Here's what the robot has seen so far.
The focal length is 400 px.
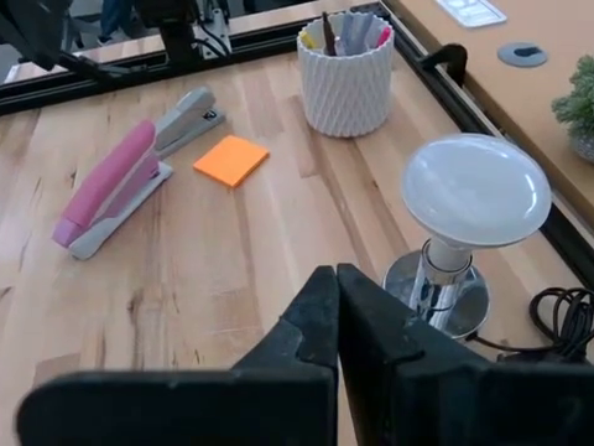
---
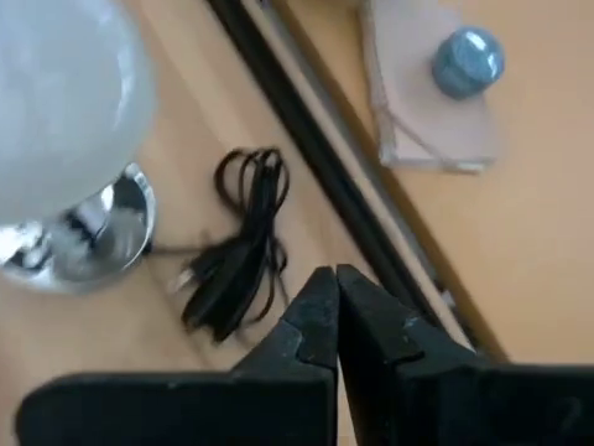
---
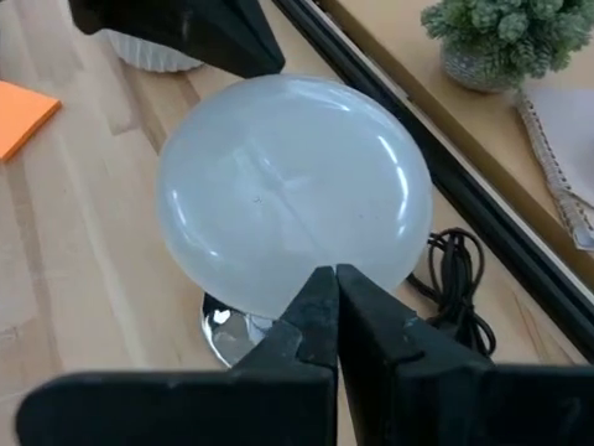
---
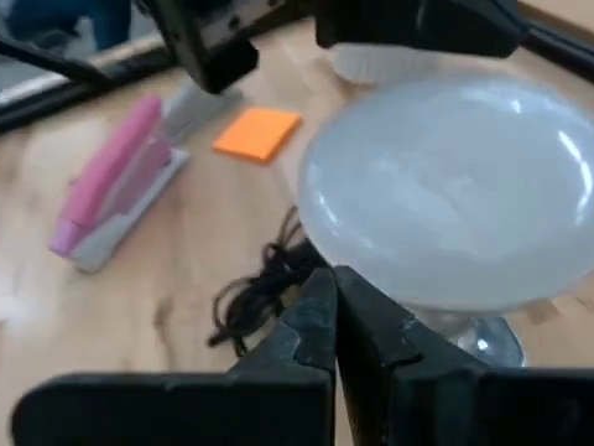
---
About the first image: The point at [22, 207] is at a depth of 53.9 cm.
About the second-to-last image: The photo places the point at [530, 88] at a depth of 40.2 cm.
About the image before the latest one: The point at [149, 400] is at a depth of 3.4 cm.
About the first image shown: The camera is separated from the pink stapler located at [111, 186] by 46.1 cm.
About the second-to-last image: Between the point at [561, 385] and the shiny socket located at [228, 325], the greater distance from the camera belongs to the shiny socket located at [228, 325].
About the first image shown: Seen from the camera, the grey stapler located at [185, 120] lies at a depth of 56.5 cm.
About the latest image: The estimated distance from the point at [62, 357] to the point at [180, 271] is 10.9 cm.
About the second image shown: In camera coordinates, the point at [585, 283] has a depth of 39.8 cm.
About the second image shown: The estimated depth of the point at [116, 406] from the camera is 3.4 cm.
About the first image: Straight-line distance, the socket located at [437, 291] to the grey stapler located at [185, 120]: 41.2 cm.
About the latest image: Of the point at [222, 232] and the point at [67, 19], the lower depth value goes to the point at [222, 232].
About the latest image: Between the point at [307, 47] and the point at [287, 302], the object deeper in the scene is the point at [307, 47].
